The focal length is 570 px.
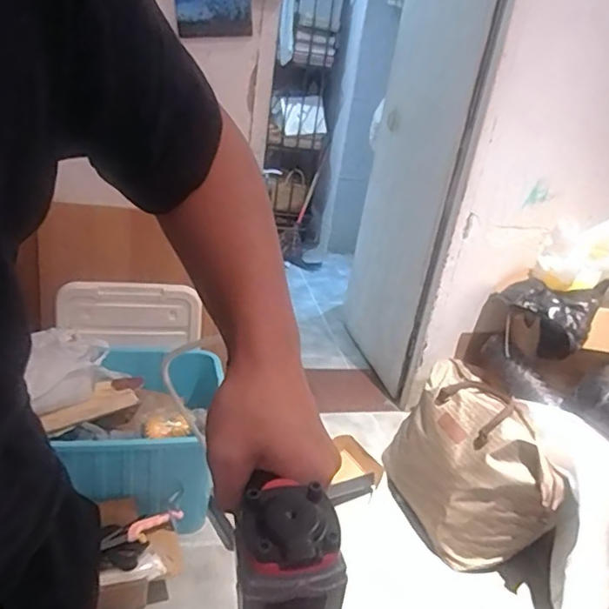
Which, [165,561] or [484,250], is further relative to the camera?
[484,250]

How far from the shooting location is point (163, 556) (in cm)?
145.4

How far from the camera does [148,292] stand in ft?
5.758

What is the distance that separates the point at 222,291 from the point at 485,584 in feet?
5.242

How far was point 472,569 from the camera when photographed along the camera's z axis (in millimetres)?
1649

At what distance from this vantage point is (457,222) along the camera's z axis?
1.982 metres

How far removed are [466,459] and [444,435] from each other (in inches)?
4.46

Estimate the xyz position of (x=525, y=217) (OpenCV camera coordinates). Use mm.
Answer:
(774, -304, 1992)

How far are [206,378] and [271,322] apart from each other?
1.460 metres

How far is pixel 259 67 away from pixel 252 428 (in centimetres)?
149.8

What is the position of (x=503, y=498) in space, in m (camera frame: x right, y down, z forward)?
(0.560, 0.547, 1.598)

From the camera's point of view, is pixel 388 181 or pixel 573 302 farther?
pixel 388 181

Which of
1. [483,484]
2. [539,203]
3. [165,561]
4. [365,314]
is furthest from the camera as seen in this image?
[365,314]

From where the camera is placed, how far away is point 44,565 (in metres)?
0.567

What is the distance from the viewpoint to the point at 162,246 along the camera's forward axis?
5.793 feet

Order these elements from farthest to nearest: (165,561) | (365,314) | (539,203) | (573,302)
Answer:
(365,314), (539,203), (573,302), (165,561)

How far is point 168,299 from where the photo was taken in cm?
176.0

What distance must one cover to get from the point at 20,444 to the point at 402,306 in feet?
6.649

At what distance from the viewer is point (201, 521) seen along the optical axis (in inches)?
66.57

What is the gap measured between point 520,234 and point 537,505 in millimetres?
904

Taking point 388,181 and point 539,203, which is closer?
point 539,203

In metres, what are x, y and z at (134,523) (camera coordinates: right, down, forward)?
(-0.448, 0.576, 1.494)

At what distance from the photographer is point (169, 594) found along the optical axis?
4.862ft
